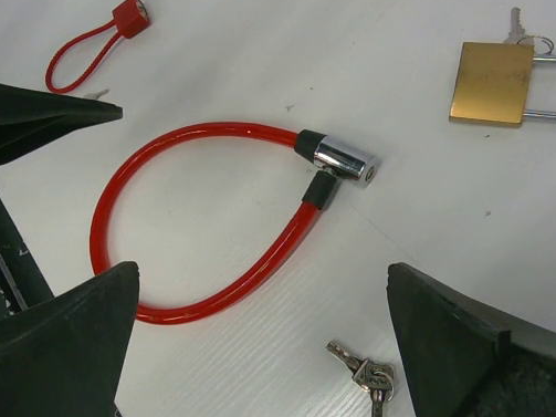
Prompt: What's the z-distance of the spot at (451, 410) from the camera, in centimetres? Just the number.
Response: 9.9

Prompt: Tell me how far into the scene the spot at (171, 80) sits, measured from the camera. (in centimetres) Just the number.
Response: 41.7

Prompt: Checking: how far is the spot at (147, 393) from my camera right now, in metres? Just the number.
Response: 0.323

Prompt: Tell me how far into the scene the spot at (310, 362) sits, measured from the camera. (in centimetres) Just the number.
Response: 29.1

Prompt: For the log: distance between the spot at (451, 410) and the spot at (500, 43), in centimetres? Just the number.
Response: 28.1

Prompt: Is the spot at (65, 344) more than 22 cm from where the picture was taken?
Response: nope

